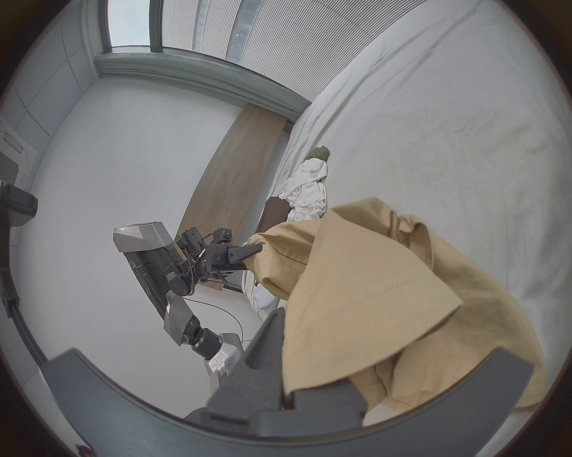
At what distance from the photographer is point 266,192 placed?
1111 mm

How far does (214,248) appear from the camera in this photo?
0.852 feet

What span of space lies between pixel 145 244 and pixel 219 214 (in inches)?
28.06

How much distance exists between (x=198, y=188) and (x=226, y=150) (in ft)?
1.129

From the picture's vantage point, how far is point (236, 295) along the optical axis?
1.006 metres

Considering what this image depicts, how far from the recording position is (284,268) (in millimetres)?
227

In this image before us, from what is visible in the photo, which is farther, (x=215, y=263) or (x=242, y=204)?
(x=242, y=204)

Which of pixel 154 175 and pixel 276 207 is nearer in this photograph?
pixel 276 207

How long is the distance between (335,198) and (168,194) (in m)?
1.061

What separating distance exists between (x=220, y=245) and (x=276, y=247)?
108 mm

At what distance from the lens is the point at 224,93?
3.373 feet

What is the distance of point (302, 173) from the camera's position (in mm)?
512

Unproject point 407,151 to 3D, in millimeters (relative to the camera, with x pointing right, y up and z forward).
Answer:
(211, 134, 206)

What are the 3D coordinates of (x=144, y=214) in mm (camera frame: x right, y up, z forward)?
(-936, 97, 803)

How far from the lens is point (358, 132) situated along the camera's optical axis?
0.352 m

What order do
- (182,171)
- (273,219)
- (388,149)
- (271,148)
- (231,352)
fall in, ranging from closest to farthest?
(388,149) < (231,352) < (273,219) < (182,171) < (271,148)

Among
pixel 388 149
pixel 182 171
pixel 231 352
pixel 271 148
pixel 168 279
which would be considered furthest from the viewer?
pixel 271 148

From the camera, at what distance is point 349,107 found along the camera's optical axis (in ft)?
1.396

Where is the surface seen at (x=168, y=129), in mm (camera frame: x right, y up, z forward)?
(-924, 786, 905)

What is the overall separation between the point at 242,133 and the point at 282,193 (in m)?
0.793

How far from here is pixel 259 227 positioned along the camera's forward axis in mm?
697

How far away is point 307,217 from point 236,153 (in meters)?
0.922

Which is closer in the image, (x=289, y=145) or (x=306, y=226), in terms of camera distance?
(x=306, y=226)
